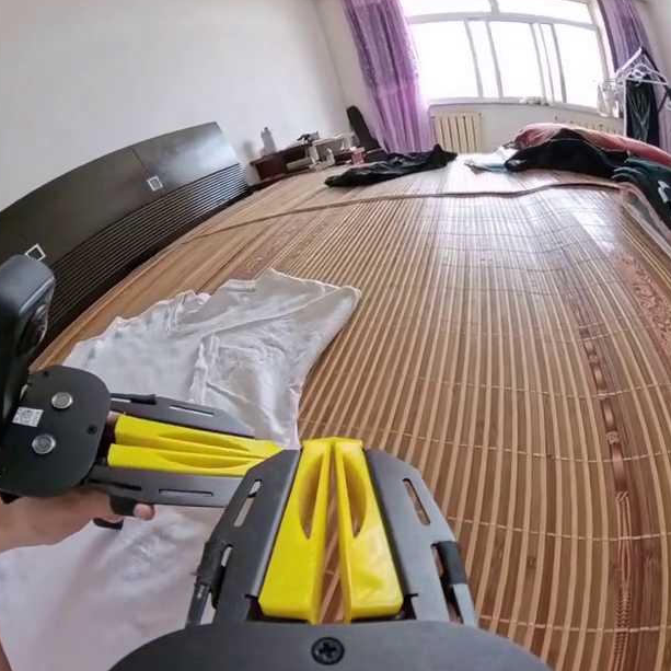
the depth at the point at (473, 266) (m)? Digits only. 0.486
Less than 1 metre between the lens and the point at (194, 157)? No
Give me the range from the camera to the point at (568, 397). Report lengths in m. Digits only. 0.248
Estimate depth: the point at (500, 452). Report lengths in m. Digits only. 0.226
